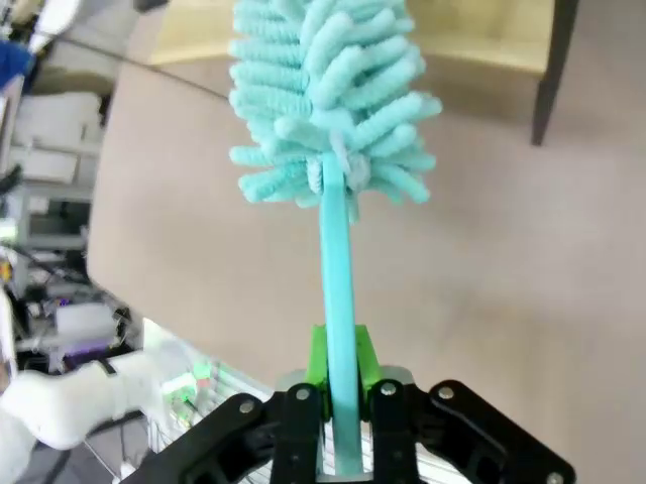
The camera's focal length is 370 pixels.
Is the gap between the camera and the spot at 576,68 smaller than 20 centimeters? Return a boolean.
False

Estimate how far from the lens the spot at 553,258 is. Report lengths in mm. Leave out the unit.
310

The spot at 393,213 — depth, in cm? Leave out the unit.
39.0

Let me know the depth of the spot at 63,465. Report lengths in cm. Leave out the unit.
242.6

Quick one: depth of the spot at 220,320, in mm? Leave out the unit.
515

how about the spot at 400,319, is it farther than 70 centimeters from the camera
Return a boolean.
False

